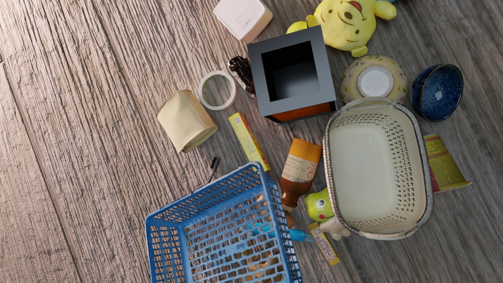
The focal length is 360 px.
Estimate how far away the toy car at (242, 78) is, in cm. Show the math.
Endpoints: (235, 56), (254, 98)
Real span ≈ 10.5 cm
Apparent span = √((254 - 235)² + (98 - 56)²) = 46 px
Depth = focal length × real span / apparent span = 360 × 10.5 / 46 = 82.2 cm
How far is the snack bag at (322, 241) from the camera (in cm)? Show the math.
Endpoints: (311, 223), (335, 264)
Real span ≈ 10.4 cm
Apparent span = √((335 - 311)² + (264 - 223)²) = 48 px
Depth = focal length × real span / apparent span = 360 × 10.4 / 48 = 78.0 cm
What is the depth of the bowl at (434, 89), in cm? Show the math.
Endpoints: (437, 64), (437, 122)
Real span ≈ 11.5 cm
Apparent span = 122 - 64 = 58 px
Depth = focal length × real span / apparent span = 360 × 11.5 / 58 = 71.4 cm
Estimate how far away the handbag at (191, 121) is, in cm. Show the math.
Endpoints: (168, 98), (200, 144)
Real span ≈ 13.2 cm
Apparent span = √((200 - 168)² + (144 - 98)²) = 56 px
Depth = focal length × real span / apparent span = 360 × 13.2 / 56 = 84.9 cm
